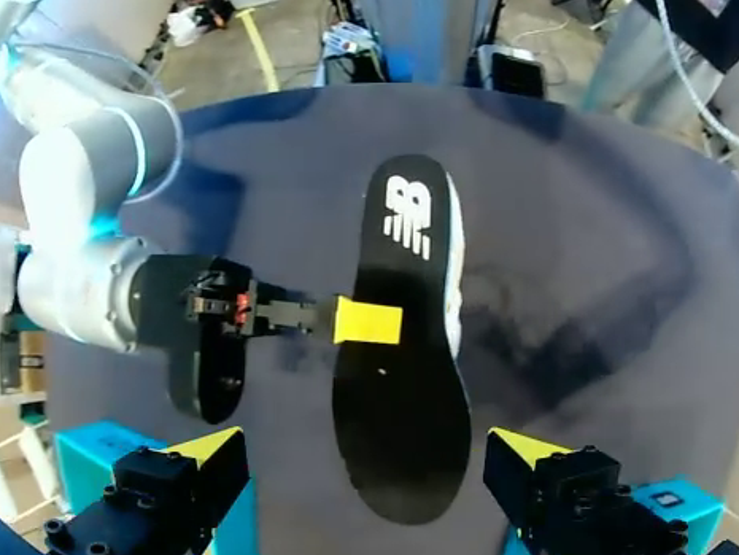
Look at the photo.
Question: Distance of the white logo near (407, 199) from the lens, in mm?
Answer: 213

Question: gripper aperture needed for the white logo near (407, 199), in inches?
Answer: 1.1

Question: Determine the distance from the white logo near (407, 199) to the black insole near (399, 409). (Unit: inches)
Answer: 5.3

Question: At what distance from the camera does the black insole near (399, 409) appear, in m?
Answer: 0.200

